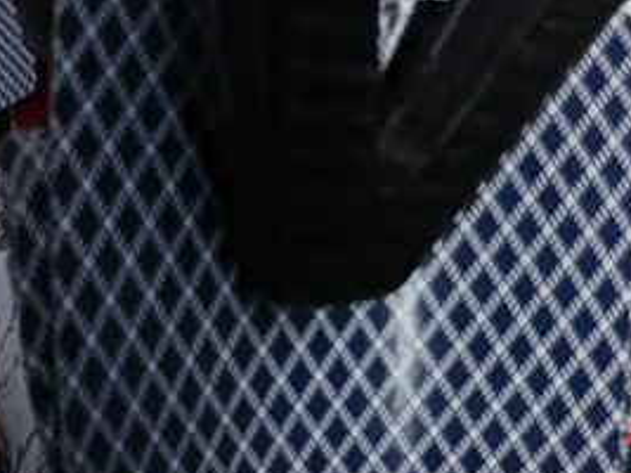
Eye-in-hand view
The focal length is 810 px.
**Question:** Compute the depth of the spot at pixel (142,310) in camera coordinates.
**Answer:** Maybe 7 cm.

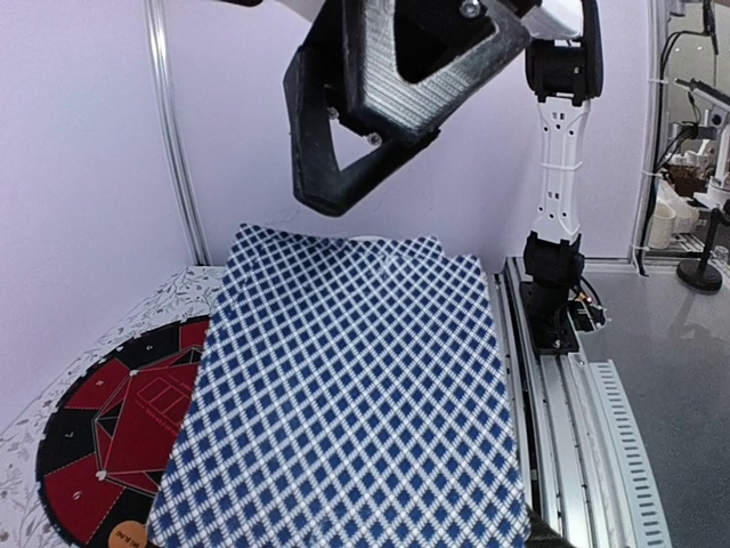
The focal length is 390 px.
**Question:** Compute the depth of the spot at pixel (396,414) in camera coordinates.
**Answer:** Maybe 7 cm.

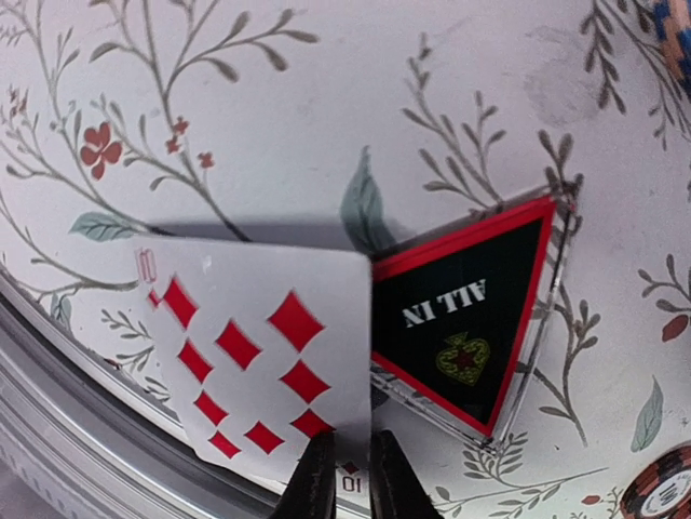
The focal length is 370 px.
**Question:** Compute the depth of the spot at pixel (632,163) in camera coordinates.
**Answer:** Maybe 6 cm.

